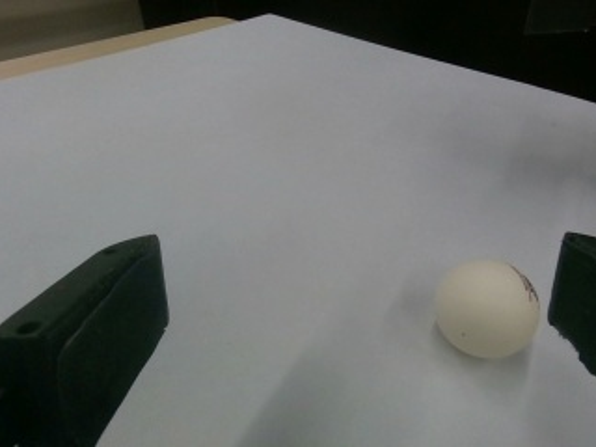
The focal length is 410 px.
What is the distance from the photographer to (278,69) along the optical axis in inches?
15.77

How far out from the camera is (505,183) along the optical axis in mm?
271

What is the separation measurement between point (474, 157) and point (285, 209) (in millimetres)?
156

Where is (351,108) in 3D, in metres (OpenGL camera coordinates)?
(0.046, 0.098, -0.345)

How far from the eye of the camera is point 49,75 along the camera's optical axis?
35.2 cm

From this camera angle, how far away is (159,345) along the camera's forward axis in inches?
6.53

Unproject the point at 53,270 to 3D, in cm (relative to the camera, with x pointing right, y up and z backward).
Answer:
(-11.3, -2.2, -19.2)

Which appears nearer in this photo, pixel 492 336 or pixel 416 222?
pixel 492 336

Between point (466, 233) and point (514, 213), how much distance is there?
44 mm

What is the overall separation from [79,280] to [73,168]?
21.7cm

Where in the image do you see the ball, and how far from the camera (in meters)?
(485, 308), 0.148 meters

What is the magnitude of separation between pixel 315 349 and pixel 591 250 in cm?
11.5

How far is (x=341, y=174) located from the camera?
0.881 feet

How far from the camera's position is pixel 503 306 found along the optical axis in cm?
14.7

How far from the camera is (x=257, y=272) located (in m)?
0.20

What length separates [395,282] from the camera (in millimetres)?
198

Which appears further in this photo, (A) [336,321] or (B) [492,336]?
(A) [336,321]

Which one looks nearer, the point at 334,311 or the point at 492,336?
the point at 492,336
